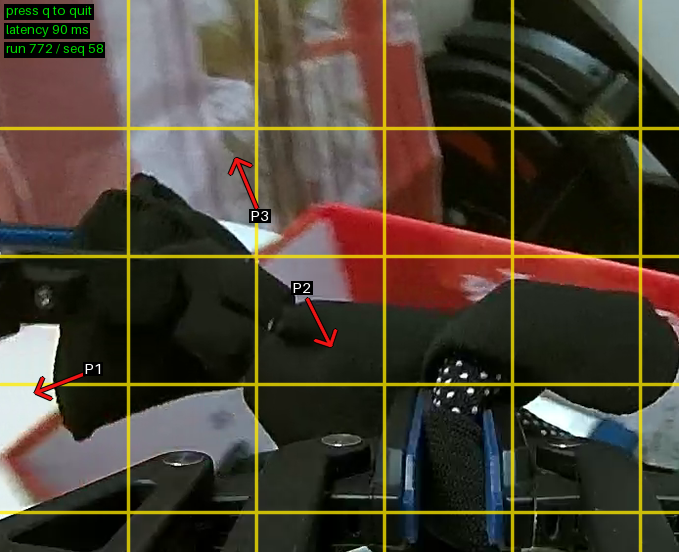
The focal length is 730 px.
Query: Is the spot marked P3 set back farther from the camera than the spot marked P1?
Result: yes
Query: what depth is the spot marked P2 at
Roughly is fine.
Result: about 17 cm
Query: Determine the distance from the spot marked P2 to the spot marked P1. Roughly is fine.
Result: about 42 cm
